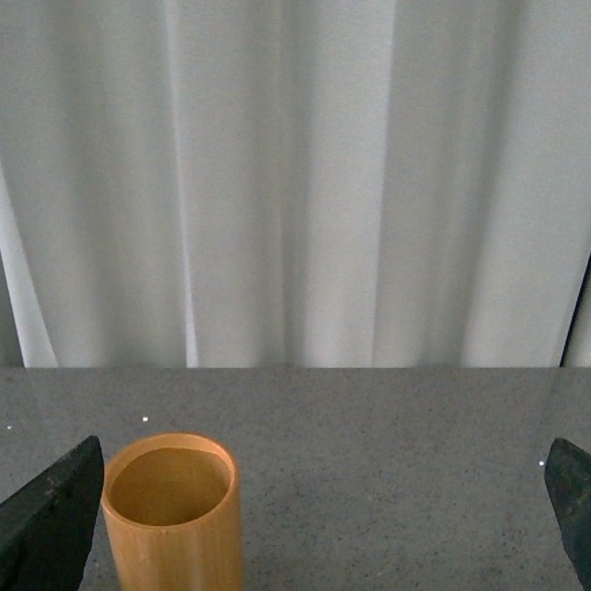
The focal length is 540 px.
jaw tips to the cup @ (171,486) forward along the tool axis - 18.7 centimeters
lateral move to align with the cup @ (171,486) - 7.5 centimeters to the left
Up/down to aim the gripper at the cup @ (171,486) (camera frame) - down
